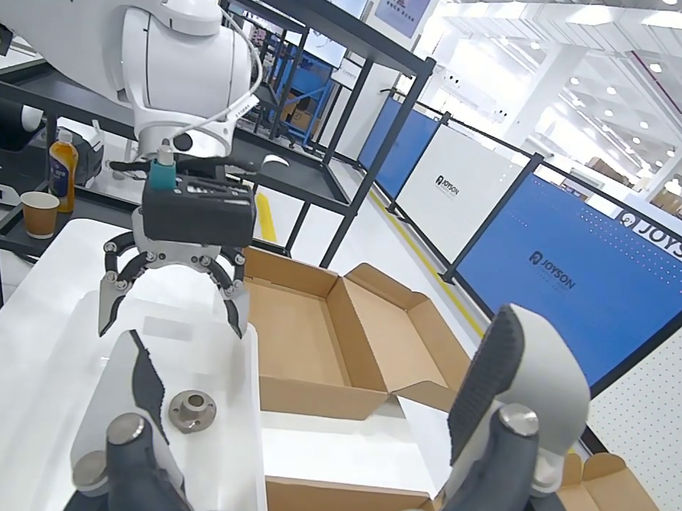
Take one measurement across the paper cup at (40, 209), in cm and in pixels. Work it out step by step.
Physical span ≈ 10.0 cm
Opposite edges: (40, 192), (40, 239)
Span in the image = 239 - 192 = 47 px
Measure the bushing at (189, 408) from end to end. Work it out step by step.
Physical span ≈ 5.1 cm
Opposite edges: (176, 395), (208, 427)
Span in the image = sqrt((208 - 176)^2 + (427 - 395)^2) = 45 px
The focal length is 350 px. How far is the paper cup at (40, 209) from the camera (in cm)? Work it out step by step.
Distance from the camera = focal length * physical span / span in the image = 350 * 10.0 / 47 = 74.5 cm
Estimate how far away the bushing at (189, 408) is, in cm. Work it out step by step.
Distance from the camera = focal length * physical span / span in the image = 350 * 5.1 / 45 = 39.7 cm
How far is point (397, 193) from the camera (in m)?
3.25
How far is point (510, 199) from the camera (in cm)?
242.4
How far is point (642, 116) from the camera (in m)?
4.82
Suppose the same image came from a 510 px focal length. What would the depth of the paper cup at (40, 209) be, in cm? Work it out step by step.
Distance from the camera = focal length * physical span / span in the image = 510 * 10.0 / 47 = 108.5 cm
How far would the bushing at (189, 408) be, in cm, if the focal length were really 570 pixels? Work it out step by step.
Distance from the camera = focal length * physical span / span in the image = 570 * 5.1 / 45 = 64.6 cm
